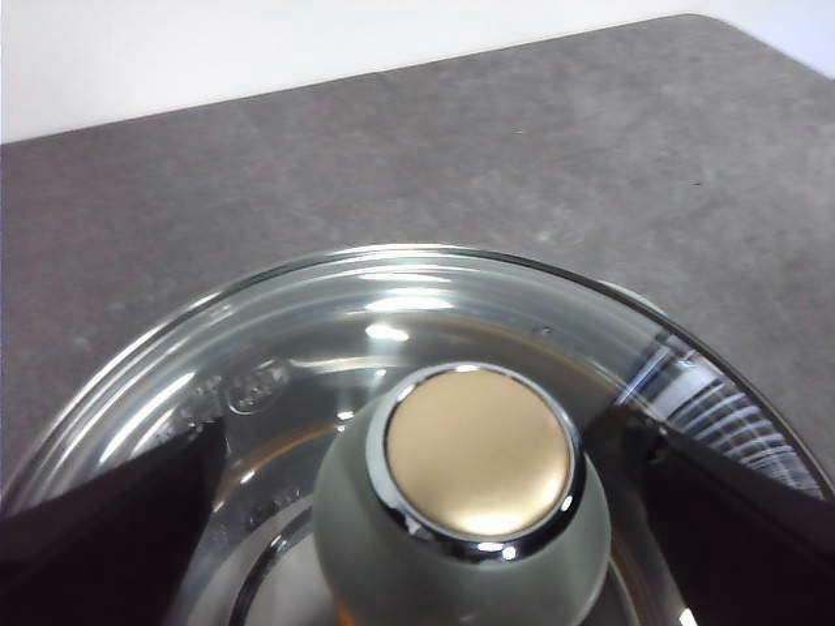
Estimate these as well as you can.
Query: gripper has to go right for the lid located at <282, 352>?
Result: No
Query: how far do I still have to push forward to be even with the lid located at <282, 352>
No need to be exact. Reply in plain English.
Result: The lid located at <282, 352>: 0.09 meters.
